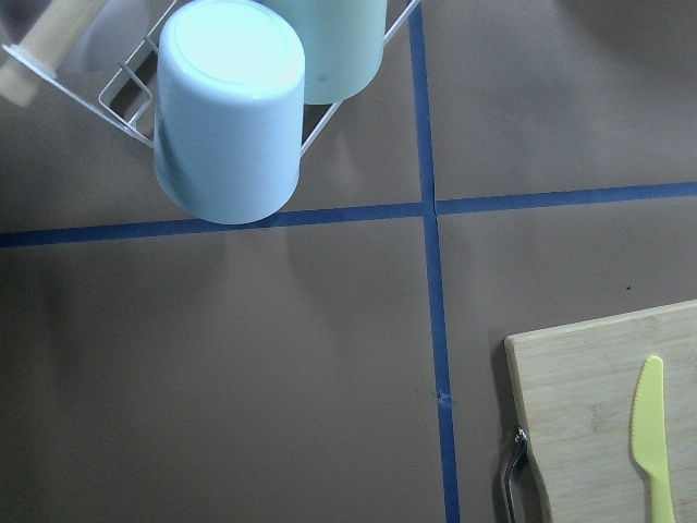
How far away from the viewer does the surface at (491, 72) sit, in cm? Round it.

36 centimeters

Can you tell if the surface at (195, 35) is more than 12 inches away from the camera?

No

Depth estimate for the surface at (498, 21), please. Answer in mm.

357 millimeters

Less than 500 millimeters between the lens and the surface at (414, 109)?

Yes

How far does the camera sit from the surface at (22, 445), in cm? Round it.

35 centimeters

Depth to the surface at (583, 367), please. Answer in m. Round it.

0.34 meters

